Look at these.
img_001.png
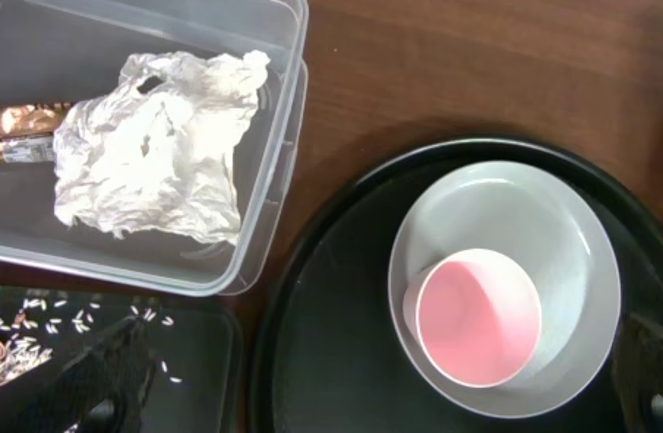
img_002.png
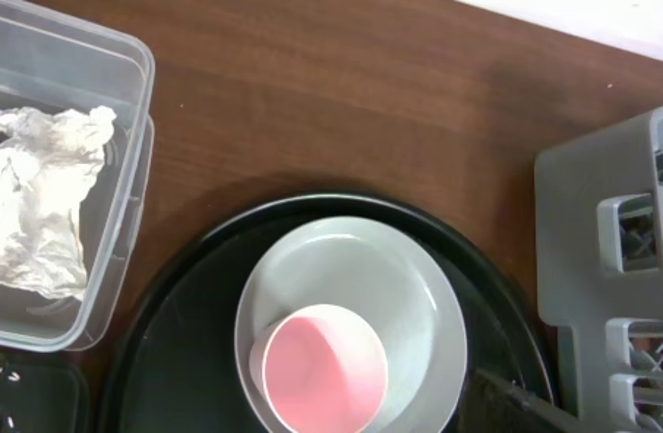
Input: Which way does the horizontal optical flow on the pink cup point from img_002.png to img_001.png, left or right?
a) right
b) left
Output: a) right
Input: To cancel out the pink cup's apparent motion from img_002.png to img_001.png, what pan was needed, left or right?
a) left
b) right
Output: b) right
